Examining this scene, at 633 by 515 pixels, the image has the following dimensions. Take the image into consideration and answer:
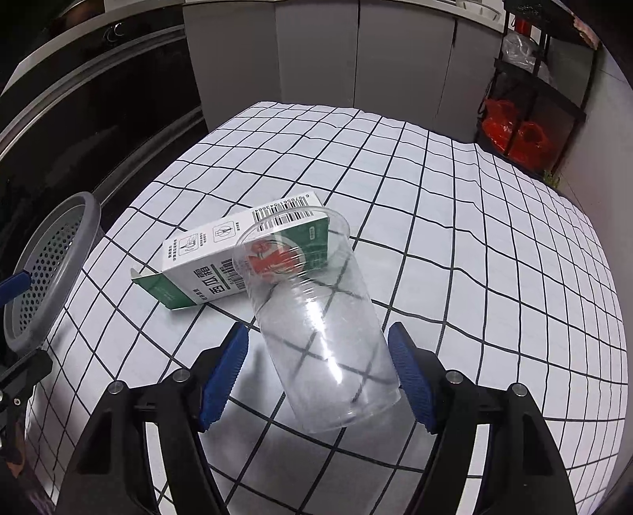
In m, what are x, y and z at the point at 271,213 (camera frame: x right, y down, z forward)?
(-0.026, -0.032, 0.132)

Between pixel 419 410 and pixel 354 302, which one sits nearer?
pixel 419 410

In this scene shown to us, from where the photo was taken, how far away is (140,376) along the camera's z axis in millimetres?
126

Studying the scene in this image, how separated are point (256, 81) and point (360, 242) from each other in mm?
955

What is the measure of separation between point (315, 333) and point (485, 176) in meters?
0.30

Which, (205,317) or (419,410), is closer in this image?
(419,410)

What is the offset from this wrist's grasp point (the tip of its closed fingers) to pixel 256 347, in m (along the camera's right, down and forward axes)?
(-0.039, 0.011, 0.014)

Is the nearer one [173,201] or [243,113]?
[173,201]

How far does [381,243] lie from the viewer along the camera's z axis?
185 millimetres

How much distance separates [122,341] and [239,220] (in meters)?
0.14

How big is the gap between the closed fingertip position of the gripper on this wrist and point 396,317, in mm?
54

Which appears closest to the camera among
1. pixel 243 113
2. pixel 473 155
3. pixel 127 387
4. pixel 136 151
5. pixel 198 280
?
pixel 127 387

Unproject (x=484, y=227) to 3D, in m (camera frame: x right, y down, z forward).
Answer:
(0.163, -0.042, 0.196)

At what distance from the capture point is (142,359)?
0.13 meters

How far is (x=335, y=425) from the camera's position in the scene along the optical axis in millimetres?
88

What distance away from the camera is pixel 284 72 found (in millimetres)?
824

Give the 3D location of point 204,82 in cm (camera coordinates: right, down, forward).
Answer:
(-34.9, -57.6, 51.7)

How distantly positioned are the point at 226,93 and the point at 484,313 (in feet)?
2.99

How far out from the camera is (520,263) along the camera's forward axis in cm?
17.5

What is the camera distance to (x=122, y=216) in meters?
0.21

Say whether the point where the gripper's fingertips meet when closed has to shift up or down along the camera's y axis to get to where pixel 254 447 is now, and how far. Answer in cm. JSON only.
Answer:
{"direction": "down", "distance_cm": 6.4}

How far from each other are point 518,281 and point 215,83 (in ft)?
2.92

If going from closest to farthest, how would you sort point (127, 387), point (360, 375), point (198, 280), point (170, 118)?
point (127, 387)
point (360, 375)
point (198, 280)
point (170, 118)

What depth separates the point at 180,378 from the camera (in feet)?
0.23

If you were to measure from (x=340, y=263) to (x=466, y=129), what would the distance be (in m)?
1.04

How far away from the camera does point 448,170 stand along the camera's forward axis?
0.24 metres

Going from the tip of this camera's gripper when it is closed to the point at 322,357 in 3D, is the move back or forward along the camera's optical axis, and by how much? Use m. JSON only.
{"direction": "back", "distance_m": 0.033}
